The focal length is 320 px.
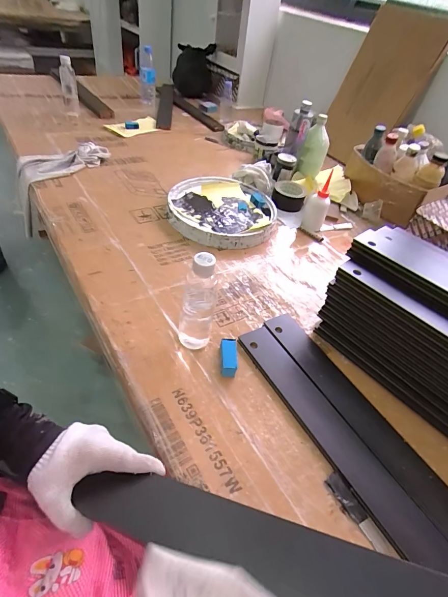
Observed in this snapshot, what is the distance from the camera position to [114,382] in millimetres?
1326

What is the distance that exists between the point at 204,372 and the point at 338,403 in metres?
0.228

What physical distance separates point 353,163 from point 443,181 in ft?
0.896

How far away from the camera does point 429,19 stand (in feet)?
2.870

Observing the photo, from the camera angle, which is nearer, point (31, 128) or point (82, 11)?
point (31, 128)

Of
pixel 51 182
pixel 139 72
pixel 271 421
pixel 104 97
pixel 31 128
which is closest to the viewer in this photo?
pixel 271 421

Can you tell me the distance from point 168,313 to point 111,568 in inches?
14.76

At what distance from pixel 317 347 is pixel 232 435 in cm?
24.4

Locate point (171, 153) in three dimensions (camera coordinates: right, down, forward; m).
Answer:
(-0.172, -0.473, 1.046)

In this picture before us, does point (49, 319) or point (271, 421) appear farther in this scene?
point (49, 319)

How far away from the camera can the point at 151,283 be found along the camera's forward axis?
649mm

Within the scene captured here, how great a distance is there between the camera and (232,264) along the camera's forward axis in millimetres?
768

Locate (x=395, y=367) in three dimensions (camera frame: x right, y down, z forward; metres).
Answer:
(0.300, 0.121, 0.560)

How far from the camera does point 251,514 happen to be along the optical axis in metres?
0.295

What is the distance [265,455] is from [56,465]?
0.863 feet

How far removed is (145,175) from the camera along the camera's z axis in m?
0.912

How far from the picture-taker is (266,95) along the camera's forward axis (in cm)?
153.9

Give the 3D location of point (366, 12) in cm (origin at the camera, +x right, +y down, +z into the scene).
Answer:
(48.9, -98.4, 110.4)

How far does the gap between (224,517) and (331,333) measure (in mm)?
397

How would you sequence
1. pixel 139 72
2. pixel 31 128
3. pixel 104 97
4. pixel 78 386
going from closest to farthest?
pixel 31 128 < pixel 104 97 < pixel 78 386 < pixel 139 72

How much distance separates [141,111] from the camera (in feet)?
3.762

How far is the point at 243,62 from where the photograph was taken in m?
1.256

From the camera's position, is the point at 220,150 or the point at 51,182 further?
the point at 220,150
